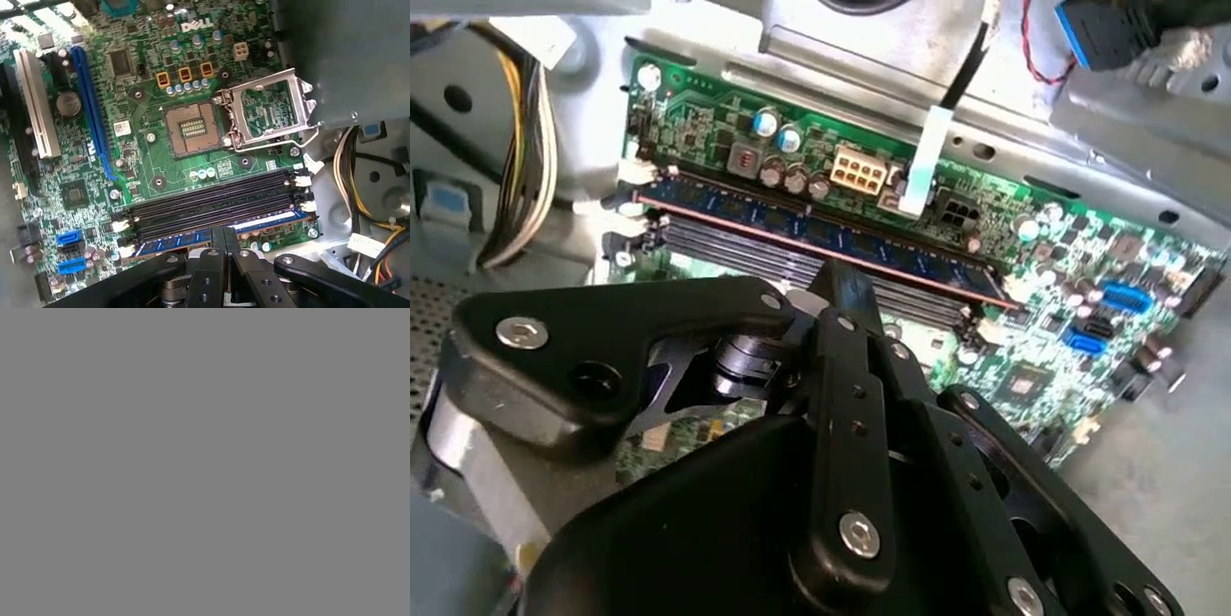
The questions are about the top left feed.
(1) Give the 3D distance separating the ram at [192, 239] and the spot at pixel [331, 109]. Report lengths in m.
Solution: 0.138 m.
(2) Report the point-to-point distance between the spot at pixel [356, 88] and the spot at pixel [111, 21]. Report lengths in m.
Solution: 0.194 m.
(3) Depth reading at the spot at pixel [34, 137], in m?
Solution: 0.204 m.
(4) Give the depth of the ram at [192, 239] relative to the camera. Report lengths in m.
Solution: 0.196 m.
